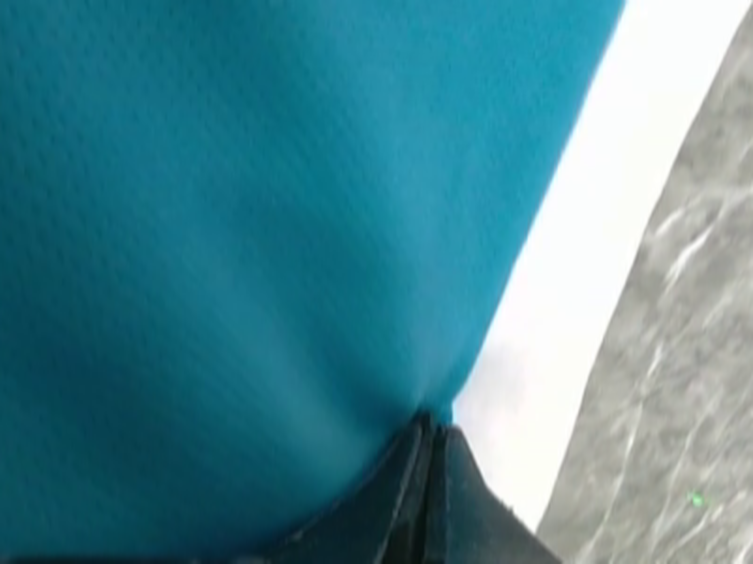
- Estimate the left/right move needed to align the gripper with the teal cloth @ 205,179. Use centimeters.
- left by 2.9 centimetres
